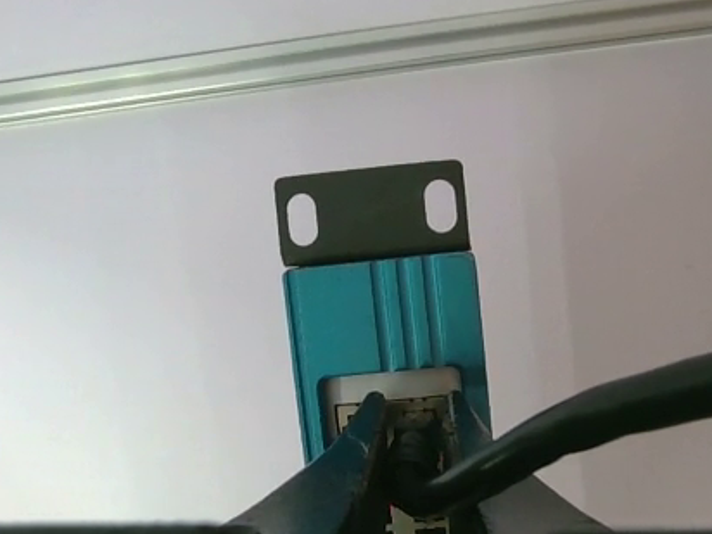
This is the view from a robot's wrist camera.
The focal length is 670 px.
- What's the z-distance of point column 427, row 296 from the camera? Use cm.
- Its depth is about 14.8cm.
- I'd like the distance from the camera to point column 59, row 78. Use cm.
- Roughly 60.4cm.
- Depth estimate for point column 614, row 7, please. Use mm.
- It's about 527mm away.
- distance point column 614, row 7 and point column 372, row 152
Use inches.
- 9.0in or so.
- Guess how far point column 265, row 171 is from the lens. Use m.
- About 0.612m from the camera.
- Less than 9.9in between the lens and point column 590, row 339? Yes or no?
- No.
